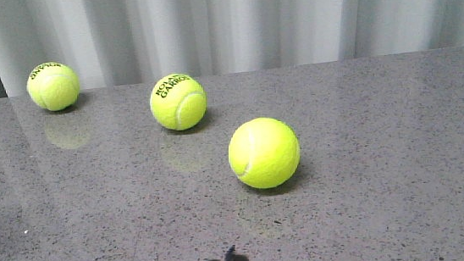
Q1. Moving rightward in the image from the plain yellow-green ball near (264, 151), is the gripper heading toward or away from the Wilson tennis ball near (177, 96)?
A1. Away from.

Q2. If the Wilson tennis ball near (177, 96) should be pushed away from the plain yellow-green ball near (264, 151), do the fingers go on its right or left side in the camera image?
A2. Right.

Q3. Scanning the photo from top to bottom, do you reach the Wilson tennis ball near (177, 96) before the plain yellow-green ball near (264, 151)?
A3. Yes.

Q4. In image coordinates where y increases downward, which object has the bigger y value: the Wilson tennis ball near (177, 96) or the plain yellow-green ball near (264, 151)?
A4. The plain yellow-green ball.

